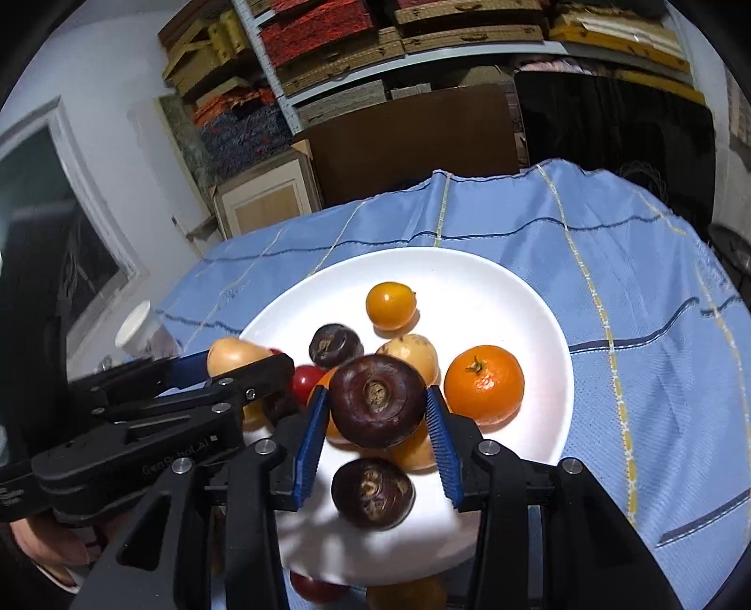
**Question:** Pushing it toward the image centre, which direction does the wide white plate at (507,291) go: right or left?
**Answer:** Left.

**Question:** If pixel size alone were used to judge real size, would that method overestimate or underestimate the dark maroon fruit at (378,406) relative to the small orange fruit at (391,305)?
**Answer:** Overestimate.

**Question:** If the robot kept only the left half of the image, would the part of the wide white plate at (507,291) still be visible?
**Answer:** No.

